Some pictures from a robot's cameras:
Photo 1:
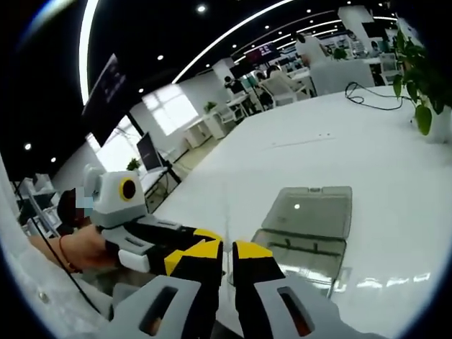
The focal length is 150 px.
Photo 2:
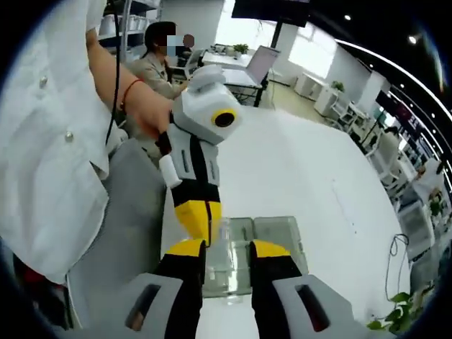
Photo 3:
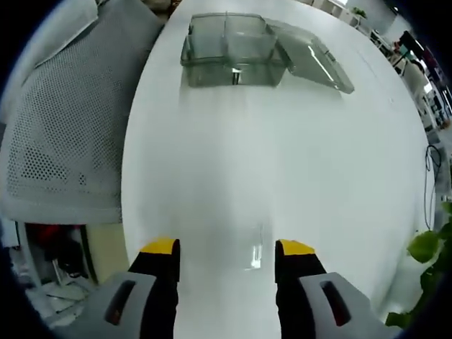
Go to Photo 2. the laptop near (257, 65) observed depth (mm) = 746
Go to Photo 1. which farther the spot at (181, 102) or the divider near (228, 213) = spot at (181, 102)
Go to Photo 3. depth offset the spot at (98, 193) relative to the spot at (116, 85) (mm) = -37
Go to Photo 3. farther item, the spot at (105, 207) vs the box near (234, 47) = box near (234, 47)
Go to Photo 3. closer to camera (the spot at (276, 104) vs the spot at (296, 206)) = spot at (296, 206)
